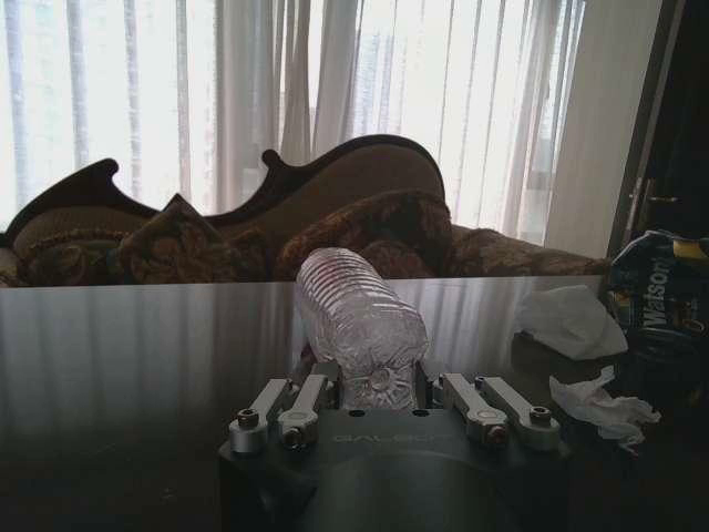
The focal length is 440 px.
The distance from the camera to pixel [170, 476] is 19 cm.
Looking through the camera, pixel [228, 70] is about 204 cm away.
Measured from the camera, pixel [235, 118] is 210 cm away.
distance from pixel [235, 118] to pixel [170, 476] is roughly 214 cm
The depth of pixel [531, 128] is 284 cm.
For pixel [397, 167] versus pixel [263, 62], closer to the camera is pixel [397, 167].
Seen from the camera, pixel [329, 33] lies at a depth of 221 cm.
